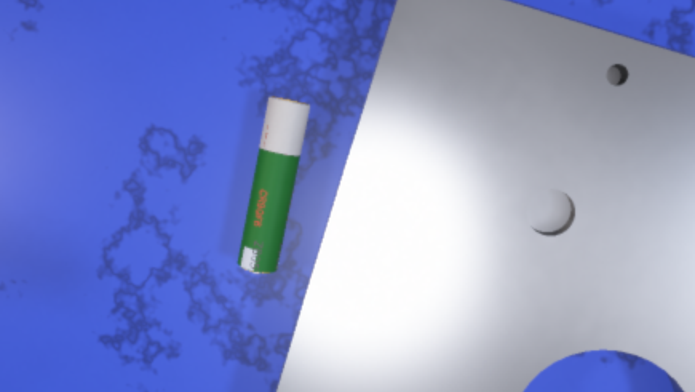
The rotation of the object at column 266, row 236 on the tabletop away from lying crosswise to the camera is 78 degrees.
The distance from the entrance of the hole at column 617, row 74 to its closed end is 0.7 centimetres.
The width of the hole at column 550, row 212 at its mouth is 1.1 centimetres.
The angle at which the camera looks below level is 80 degrees.
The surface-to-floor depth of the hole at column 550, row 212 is 0.5 centimetres.
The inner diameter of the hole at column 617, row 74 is 0.5 centimetres.
